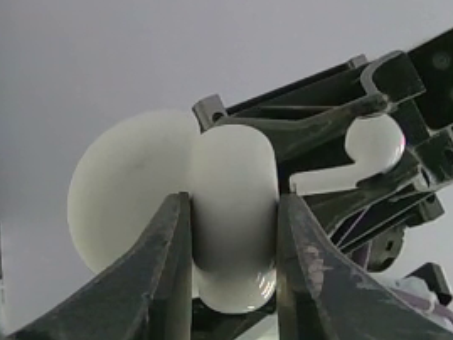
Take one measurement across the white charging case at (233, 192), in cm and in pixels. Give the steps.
Real size ≈ 4.2 cm
Edge pixels: (228, 124), (243, 312)
Apparent size = √((243 − 228)² + (312 − 124)²) = 189 px
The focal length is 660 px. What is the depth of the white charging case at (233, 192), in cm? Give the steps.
Distance from the camera = focal length × real size ÷ apparent size = 660 × 4.2 ÷ 189 = 14.7 cm
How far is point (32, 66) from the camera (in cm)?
76.7
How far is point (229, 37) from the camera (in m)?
0.80
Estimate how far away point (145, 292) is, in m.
0.09
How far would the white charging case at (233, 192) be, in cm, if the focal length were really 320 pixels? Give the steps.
Distance from the camera = focal length × real size ÷ apparent size = 320 × 4.2 ÷ 189 = 7.1 cm
